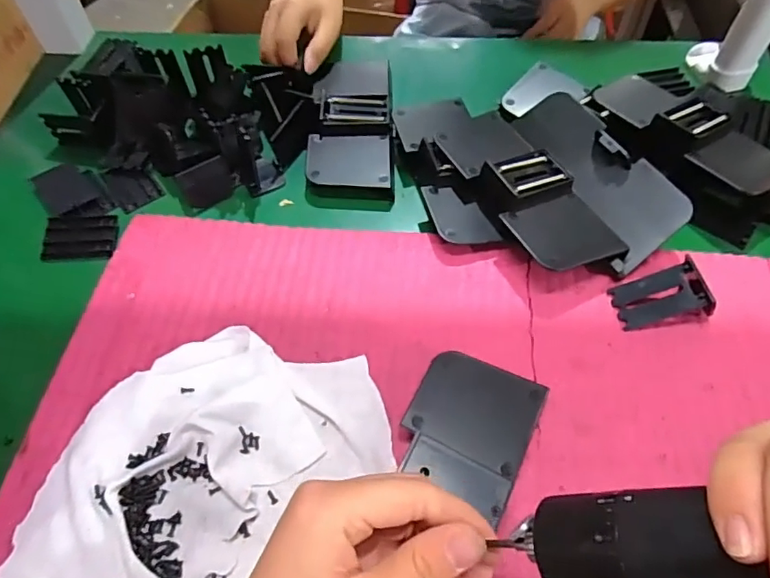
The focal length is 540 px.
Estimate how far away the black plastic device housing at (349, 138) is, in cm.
48.2
